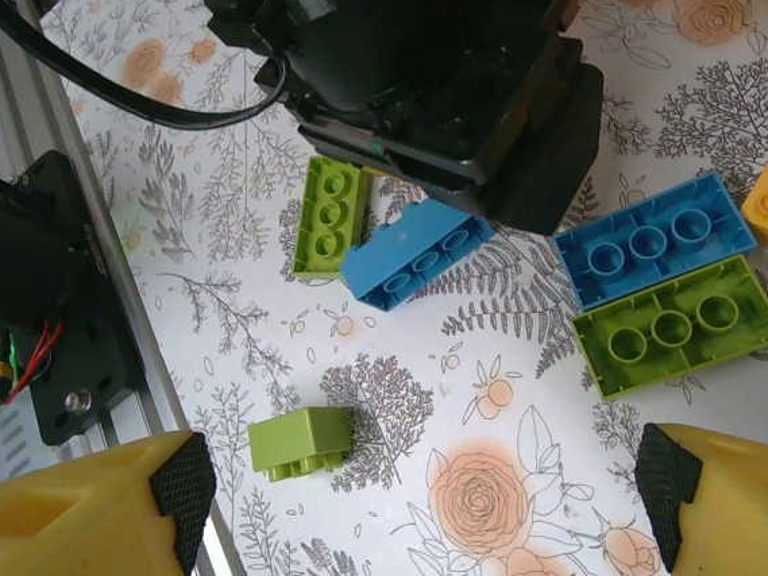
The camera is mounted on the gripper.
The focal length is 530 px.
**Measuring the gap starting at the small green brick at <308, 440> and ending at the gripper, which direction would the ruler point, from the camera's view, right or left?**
Right

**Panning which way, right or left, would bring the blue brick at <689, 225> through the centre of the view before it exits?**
Right

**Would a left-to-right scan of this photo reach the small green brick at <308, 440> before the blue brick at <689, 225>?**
Yes

